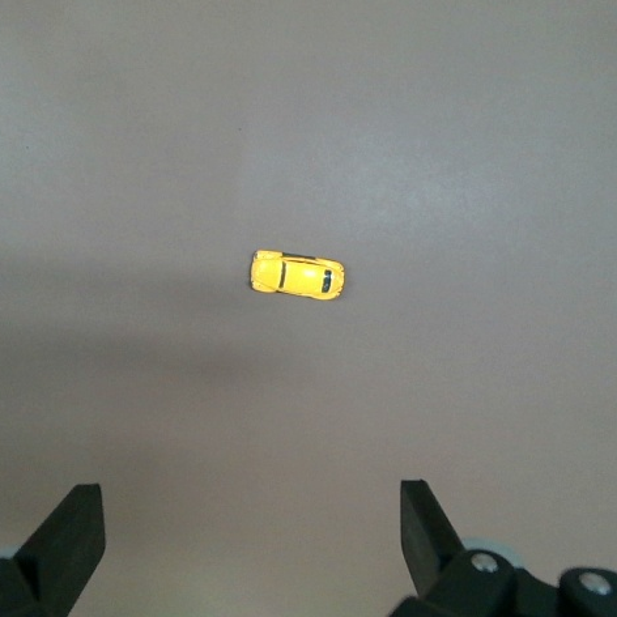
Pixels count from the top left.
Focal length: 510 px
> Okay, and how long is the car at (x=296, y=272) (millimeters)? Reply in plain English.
In real life, the car at (x=296, y=272) is about 106 mm long.
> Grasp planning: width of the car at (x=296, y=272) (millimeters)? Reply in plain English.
To grasp the car at (x=296, y=272), the gripper must open about 42 mm.
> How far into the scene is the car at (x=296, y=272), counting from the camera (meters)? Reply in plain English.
The car at (x=296, y=272) lies at roughly 0.551 m from the camera.
